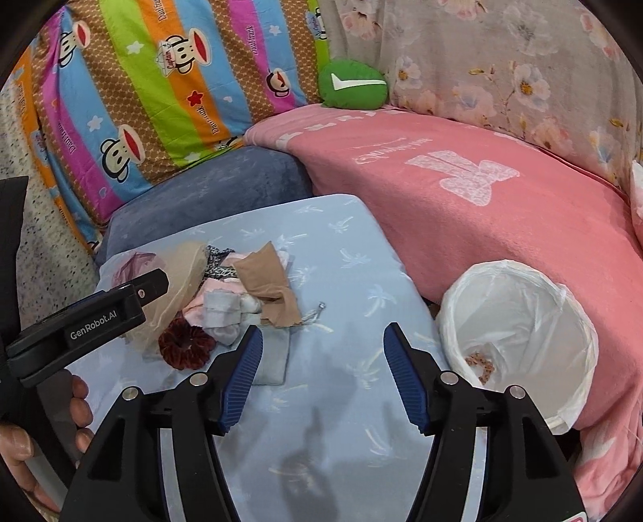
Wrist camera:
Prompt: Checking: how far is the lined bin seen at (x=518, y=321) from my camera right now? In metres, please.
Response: Depth: 0.330 meters.

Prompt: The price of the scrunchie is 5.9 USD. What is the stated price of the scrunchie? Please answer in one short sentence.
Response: The stated price of the scrunchie is 5.9 USD.

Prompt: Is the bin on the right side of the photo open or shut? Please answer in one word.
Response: Open

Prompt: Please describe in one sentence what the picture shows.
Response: The picture shows a black two-fingered gripper in front of a pale blue patterned surface holding a small pile of fabric items, with a lined bin, a pink blanket and a colourful striped cloth with cartoon monkeys around it.

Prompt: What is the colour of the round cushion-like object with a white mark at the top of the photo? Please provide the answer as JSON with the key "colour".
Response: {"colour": "green"}

